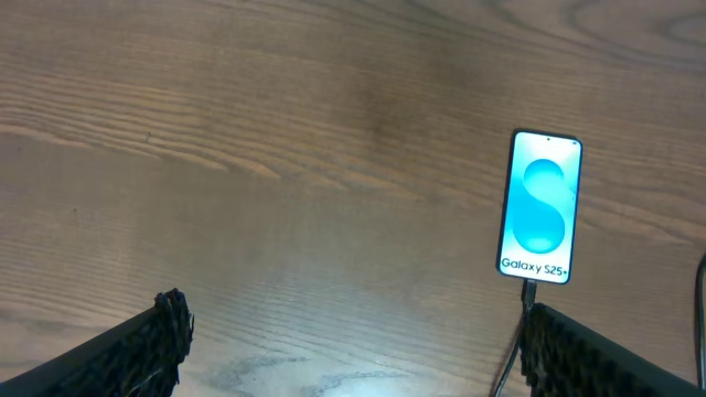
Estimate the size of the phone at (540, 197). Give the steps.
True size: about 15.7 cm
Opposite edges: (532, 278), (548, 132)
Size in pixels = sqrt((548 - 532)^2 + (278 - 132)^2) = 147 px
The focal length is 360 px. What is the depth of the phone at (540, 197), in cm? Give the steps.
Depth = focal length * true size / size in pixels = 360 * 15.7 / 147 = 38.4 cm
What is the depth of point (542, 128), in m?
0.40
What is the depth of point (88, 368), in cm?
6.4
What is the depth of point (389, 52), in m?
0.41
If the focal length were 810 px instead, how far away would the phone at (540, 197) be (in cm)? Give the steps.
Depth = focal length * true size / size in pixels = 810 * 15.7 / 147 = 86.5 cm
